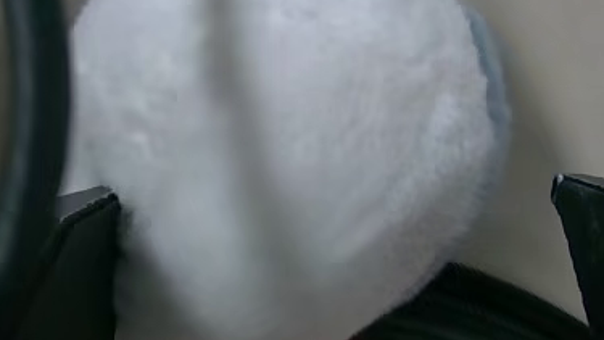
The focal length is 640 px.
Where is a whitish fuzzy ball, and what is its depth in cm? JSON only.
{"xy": [281, 166], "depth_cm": 8.5}
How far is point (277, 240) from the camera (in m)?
0.087
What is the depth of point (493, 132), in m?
0.098
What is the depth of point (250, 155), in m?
0.086
